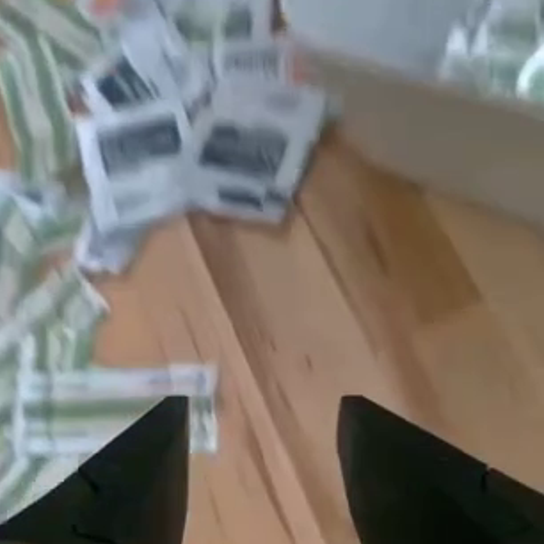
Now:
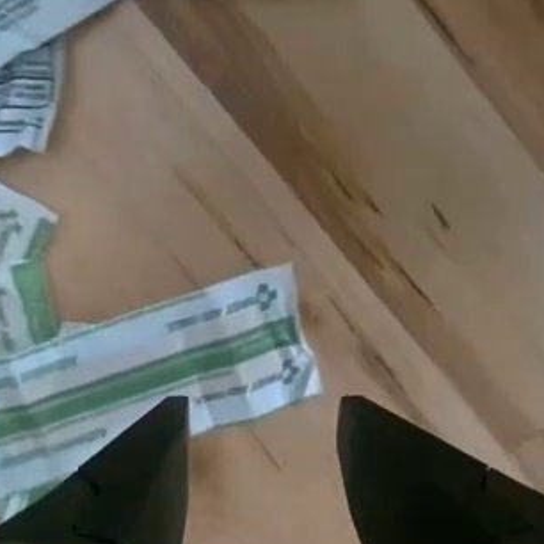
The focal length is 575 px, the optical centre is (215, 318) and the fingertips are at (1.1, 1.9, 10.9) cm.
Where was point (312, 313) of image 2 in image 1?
[222, 397]
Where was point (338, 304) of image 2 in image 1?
[239, 396]
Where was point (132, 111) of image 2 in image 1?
[167, 268]
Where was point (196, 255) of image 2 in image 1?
[172, 347]
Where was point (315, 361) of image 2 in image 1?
[216, 427]
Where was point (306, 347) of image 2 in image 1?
[213, 416]
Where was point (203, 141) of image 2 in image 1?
[196, 292]
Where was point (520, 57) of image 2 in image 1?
[368, 287]
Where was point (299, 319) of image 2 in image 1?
[214, 398]
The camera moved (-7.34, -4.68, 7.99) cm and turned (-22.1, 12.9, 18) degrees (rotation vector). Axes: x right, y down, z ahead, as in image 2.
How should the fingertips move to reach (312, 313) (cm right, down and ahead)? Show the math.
In image 1: (222, 397)
Lens distortion: small
Corrected for the turn = (222, 397) rotated by (22.1, -12.9, -18) degrees = (79, 189)
Shift in x = 79 - 312 = -233 px
Pixels from centre = 79 - 215 = -136 px
Depth = (focal length × move right - pixels from centre × move ahead) / shift = (575 × (-7.34) - (-136) × 7.99) / (-233) = (-4220.5 - (-1086.64)) / (-233) = -3133.86 / (-233) = 13.5 cm
Right of the camera = (x - centre x) × depth / focal length = (312 - 215) × 13.5 / 575 = 2.3 cm
Down from the camera = (y - centre y) × depth / focal length = (313 - 318) × 13.5 / 575 = -0.1 cm
Offset = (right, down, depth) - fingertips = (2.3, -0.1, 13.5) - (1.1, 1.9, 10.9) = (1.2, -2.0, 2.6) cm
Between the fingers? no
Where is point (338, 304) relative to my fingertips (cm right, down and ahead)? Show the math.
In image 1: (239, 396)
Lens distortion: small
Corrected for the turn = (239, 396) rotated by (22.1, -12.9, -18) degrees = (96, 182)
Shift in x = 96 - 338 = -242 px
Pixels from centre = 96 - 215 = -119 px
Depth = (focal length × move right - pixels from centre × move ahead) / shift = (575 × (-7.34) - (-119) × 7.99) / (-242) = (-4220.5 - (-950.81)) / (-242) = -3269.69 / (-242) = 13.5 cm
Right of the camera = (x - centre x) × depth / focal length = (338 - 215) × 13.5 / 575 = 2.9 cm
Down from the camera = (y - centre y) × depth / focal length = (304 - 318) × 13.5 / 575 = -0.3 cm
Offset = (right, down, depth) - fingertips = (2.9, -0.3, 13.5) - (1.1, 1.9, 10.9) = (1.8, -2.2, 2.6) cm
Between the fingers? no
